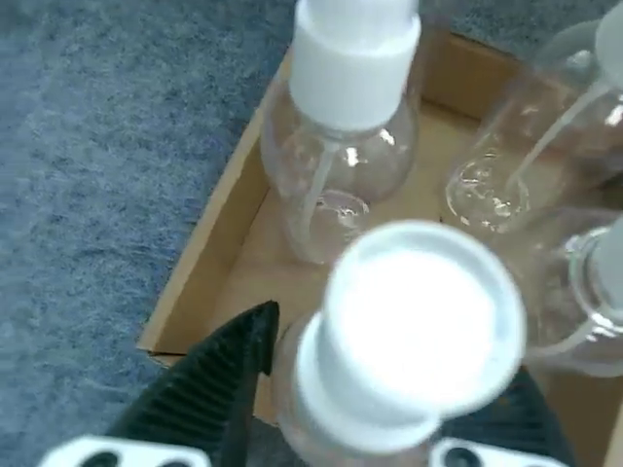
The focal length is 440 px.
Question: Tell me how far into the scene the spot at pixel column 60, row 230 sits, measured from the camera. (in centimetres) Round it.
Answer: 19 centimetres.

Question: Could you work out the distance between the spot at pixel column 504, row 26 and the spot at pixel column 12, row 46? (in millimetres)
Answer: 245 millimetres.

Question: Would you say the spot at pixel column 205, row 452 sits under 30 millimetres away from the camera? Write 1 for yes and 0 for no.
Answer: 0

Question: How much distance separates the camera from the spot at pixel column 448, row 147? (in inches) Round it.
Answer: 8 inches.

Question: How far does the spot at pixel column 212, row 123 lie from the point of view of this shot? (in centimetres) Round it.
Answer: 21 centimetres.

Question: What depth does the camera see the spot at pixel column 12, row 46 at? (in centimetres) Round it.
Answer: 22 centimetres.

